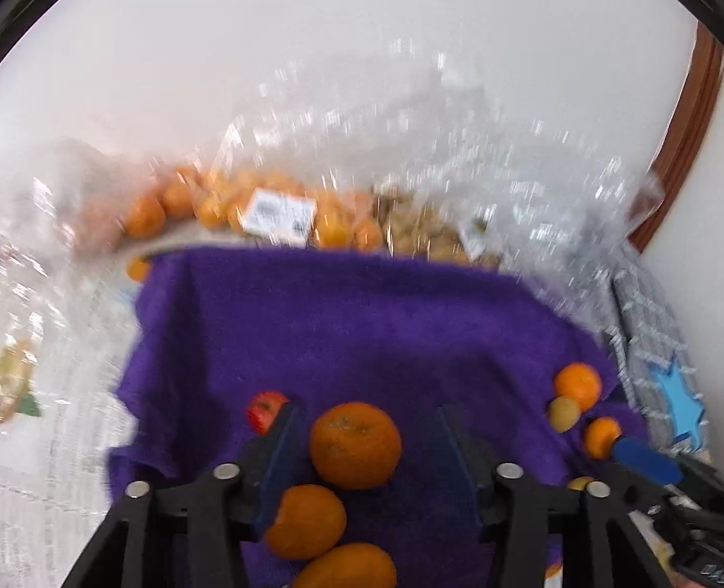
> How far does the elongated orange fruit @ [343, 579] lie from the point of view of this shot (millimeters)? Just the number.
79
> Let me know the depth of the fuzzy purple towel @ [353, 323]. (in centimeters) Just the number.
20.9
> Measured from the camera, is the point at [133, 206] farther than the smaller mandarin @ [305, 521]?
yes
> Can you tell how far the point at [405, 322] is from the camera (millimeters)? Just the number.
223
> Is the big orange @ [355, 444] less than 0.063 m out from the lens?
no
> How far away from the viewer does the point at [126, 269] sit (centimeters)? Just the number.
19.8
